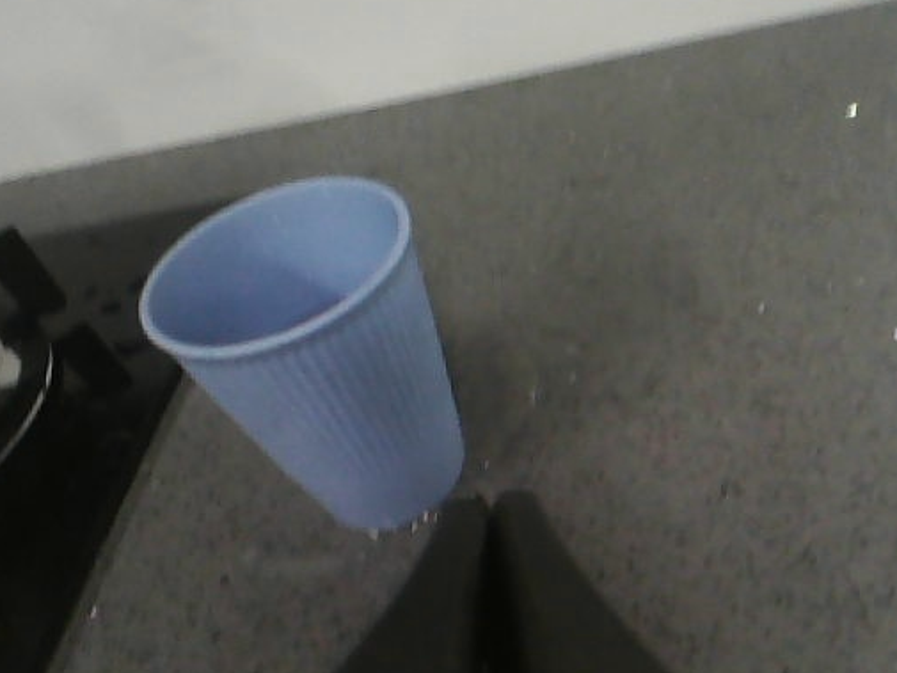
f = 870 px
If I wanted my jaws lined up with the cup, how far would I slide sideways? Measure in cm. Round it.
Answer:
Left 7 cm
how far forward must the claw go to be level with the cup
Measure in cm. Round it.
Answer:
About 19 cm
